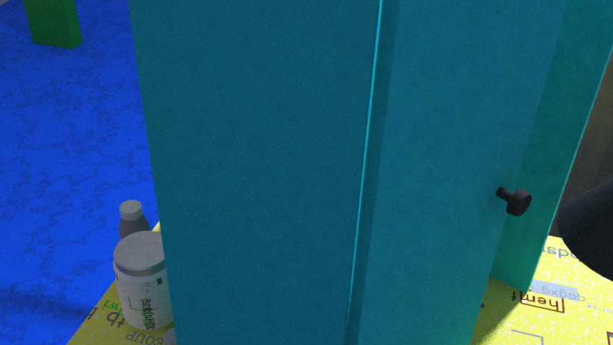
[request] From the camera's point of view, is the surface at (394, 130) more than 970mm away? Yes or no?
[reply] No
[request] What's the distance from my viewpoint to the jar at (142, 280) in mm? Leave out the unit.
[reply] 784
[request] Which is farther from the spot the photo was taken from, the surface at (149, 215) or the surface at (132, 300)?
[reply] surface at (149, 215)
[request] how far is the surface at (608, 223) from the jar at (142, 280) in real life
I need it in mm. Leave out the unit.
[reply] 541
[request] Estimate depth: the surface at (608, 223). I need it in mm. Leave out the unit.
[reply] 607
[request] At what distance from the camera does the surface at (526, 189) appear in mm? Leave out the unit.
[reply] 834
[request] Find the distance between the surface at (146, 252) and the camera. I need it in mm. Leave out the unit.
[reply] 799
